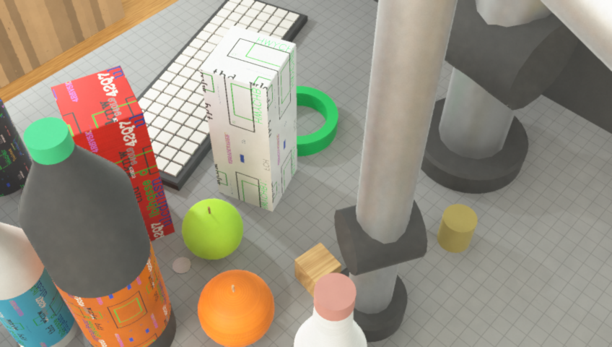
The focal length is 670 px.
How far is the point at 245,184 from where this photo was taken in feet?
2.55

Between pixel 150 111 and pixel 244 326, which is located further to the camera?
pixel 150 111

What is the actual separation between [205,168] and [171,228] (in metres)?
0.10

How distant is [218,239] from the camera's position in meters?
0.71

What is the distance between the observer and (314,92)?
0.89 meters

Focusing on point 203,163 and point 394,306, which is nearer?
point 394,306

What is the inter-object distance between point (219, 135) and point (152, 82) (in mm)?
236

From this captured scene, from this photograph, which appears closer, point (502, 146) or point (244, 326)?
point (244, 326)

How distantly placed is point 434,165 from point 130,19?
1806mm

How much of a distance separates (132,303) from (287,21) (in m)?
0.54

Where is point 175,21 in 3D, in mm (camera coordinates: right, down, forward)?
(-198, -231, 1015)

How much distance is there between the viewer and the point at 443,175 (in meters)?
0.81

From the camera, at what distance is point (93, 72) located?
945mm

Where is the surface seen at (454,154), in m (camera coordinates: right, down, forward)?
(0.180, -0.023, 0.810)

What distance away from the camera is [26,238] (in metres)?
0.59

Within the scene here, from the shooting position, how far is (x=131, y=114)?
2.028 ft

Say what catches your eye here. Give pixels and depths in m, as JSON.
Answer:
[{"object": "bottle", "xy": [93, 241], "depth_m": 0.497}, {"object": "box", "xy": [117, 137], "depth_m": 0.629}]

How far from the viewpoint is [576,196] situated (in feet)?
2.68
